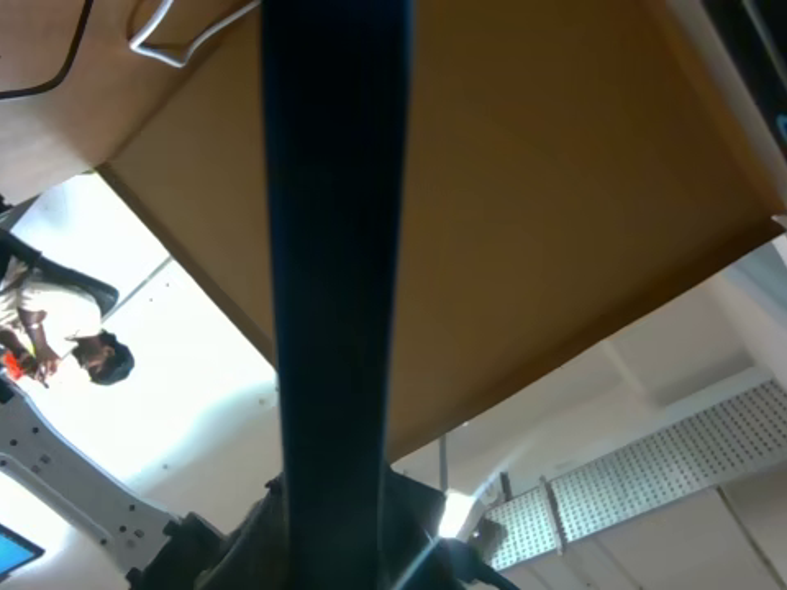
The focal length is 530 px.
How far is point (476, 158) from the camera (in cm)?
84.3
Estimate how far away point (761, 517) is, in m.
2.531
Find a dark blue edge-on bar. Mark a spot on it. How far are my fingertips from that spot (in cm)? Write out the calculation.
Where the fingertips would meet: at (346, 484), depth ~ 9.5 cm
Dark blue edge-on bar: at (335, 40), depth ~ 4.2 cm
Forward = object depth - fingertip depth = 4.2 - 9.5 = -5.3 cm
Right of the fingertips ~ 0.0 cm
Down from the fingertips ~ -5.4 cm
Distance = sqrt(forward**2 + right**2 + down**2) = sqrt((-5.3)**2 + 0.0**2 + (-5.4)**2) = 7.6 cm
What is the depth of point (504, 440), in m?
2.804
